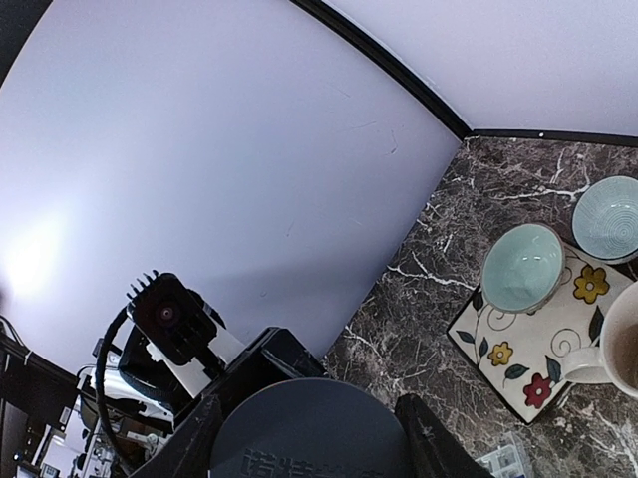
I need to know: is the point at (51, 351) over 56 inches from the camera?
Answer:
No
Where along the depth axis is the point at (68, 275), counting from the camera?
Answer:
24.0 inches
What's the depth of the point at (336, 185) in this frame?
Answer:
27.9 inches
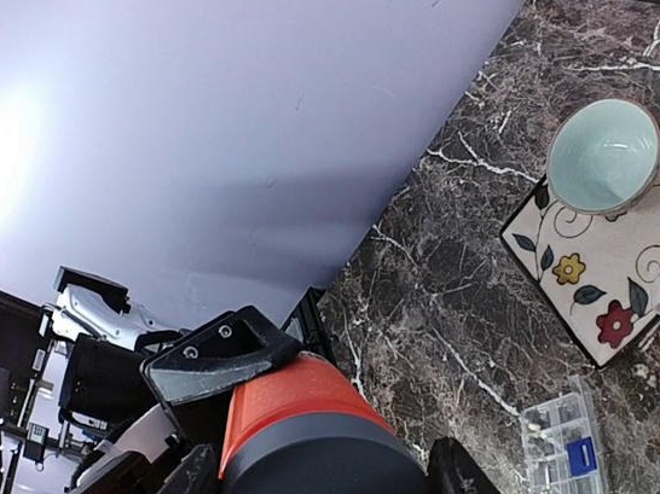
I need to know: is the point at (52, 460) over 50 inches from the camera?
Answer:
Yes
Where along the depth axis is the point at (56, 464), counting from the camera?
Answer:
107.6 inches
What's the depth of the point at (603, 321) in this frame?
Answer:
12.3 inches
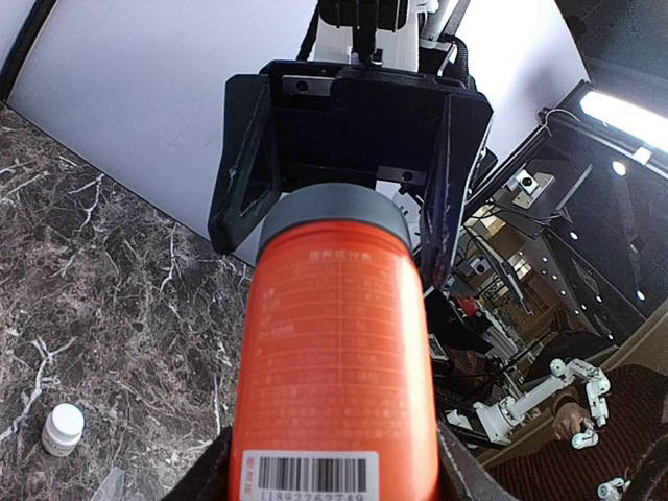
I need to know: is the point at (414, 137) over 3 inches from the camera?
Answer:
Yes
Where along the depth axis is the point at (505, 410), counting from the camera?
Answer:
37.9 inches
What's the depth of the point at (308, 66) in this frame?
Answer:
6.1 inches
